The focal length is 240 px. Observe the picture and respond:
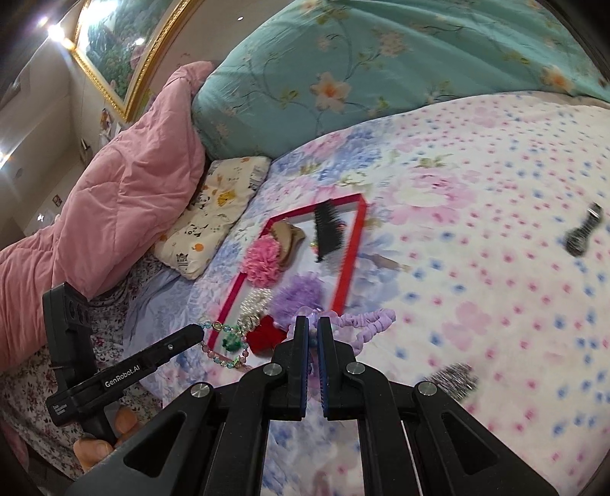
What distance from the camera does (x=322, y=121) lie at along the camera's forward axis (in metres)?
0.530

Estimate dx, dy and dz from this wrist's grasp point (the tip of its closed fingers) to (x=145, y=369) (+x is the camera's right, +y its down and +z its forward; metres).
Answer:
(-0.125, 0.044, 0.002)

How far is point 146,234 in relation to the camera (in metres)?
0.529

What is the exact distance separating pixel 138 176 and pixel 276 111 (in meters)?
0.443

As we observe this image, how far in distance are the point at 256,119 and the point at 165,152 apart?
11.75 inches

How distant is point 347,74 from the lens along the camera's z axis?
0.399 metres

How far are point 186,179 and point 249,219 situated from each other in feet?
0.894

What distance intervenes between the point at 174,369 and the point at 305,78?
69.7cm

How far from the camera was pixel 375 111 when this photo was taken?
453 mm

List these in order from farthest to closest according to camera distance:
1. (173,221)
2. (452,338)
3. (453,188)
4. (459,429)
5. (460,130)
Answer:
(173,221), (460,130), (453,188), (452,338), (459,429)

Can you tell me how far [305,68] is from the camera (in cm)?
41.3

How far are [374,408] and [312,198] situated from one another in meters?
0.462

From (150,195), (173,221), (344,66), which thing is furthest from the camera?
(173,221)

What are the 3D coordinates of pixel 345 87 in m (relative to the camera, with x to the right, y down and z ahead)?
(0.083, -0.402, 0.428)

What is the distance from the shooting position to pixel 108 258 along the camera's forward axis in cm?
43.1

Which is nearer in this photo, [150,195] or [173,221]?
[150,195]

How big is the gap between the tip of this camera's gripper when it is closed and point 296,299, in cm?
16.2

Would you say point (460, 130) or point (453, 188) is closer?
point (453, 188)

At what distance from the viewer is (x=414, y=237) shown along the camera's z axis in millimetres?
283

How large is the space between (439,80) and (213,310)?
688mm

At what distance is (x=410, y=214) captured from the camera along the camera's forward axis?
0.305 m

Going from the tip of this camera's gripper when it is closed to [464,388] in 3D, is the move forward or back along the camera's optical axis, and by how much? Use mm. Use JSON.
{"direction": "forward", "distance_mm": 24}

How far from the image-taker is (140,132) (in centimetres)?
58.9

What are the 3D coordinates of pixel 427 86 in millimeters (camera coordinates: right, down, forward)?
(255, -382, 355)

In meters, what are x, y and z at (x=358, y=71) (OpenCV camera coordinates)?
(0.108, -0.421, 0.384)

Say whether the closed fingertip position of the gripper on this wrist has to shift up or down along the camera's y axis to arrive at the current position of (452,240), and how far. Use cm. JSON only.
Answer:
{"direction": "up", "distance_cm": 6.3}

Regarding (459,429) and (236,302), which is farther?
(236,302)
